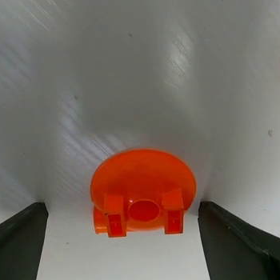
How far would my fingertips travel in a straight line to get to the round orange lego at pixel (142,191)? That's about 0.9 in.
